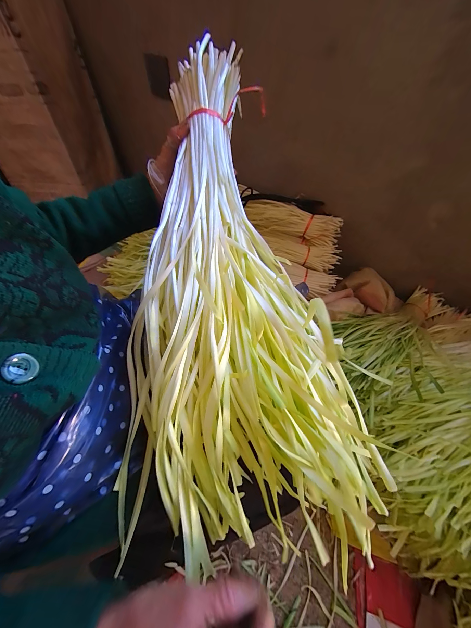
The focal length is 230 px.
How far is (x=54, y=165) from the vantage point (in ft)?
2.828

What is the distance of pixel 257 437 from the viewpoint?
0.226m

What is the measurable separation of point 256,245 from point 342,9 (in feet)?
1.780

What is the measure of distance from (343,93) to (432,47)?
0.536ft

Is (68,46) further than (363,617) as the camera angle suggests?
Yes

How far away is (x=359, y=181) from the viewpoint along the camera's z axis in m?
0.667

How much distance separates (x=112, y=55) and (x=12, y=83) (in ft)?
1.033

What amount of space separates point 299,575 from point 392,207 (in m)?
0.925

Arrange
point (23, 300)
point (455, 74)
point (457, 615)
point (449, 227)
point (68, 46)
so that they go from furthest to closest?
1. point (68, 46)
2. point (449, 227)
3. point (455, 74)
4. point (457, 615)
5. point (23, 300)

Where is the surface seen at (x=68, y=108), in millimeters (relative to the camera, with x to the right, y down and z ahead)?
(-553, -675, 793)

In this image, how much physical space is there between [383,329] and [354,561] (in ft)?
1.639

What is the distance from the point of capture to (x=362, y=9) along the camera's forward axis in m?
0.453

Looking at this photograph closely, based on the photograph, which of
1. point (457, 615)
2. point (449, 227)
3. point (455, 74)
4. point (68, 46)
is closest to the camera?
point (457, 615)

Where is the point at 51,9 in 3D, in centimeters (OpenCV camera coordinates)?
(-52.9, -86.7, 70.2)

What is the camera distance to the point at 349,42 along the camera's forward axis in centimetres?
50.3

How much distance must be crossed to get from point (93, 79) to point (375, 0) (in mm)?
881

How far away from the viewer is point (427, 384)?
44.3cm

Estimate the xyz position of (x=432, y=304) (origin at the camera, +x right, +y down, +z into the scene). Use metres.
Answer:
(0.621, -0.024, 0.713)

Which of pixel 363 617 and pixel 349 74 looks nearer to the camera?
pixel 363 617

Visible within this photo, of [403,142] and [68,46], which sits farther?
[68,46]

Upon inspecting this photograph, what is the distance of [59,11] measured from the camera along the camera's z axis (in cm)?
72.0

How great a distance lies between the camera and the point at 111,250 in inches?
32.94

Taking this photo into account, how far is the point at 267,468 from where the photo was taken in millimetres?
224
